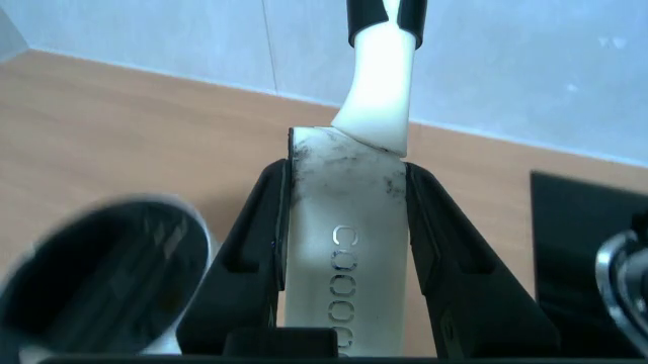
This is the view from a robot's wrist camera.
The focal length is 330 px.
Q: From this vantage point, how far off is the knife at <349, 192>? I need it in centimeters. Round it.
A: 12 cm from the camera.
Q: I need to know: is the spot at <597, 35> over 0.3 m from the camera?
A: yes
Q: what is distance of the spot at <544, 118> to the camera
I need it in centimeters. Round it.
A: The spot at <544, 118> sits about 56 cm away.
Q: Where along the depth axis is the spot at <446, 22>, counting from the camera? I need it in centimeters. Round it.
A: I'd say 50 cm.
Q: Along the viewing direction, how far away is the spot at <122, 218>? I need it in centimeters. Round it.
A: It's roughly 27 cm from the lens.
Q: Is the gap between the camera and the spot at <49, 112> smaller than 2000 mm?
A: yes
